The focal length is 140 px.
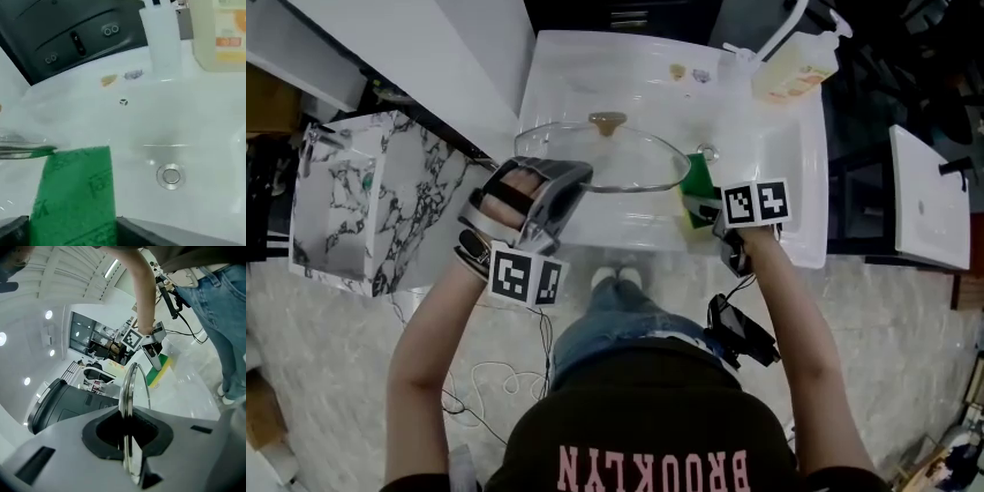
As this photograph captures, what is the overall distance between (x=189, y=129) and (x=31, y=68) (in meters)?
0.577

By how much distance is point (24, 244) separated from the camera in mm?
57

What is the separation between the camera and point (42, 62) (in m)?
0.460

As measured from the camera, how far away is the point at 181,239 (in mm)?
66

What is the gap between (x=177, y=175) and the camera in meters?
0.284

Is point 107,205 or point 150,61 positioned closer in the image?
point 107,205

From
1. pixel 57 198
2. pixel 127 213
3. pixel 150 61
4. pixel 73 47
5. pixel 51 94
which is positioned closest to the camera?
pixel 57 198

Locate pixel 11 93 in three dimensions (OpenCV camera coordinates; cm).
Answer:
(-37.7, -12.6, 38.2)

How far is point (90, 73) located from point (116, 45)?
0.189m

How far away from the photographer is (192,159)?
293 mm

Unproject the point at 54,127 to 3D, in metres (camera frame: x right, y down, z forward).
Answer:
(-0.181, 0.006, 0.339)

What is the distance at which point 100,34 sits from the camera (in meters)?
0.430

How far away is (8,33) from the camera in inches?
14.61

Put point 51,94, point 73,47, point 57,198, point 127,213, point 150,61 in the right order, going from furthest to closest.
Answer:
point 73,47, point 51,94, point 150,61, point 127,213, point 57,198

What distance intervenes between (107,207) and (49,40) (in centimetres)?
53.3

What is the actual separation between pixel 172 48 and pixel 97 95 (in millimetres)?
166

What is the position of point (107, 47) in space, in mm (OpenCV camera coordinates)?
(-37, -256, 463)

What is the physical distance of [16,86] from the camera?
408mm

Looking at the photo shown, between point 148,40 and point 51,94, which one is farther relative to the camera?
point 51,94

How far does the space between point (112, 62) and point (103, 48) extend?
0.172 metres

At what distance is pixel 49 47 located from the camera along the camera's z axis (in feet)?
1.412

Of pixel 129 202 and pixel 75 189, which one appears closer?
pixel 75 189
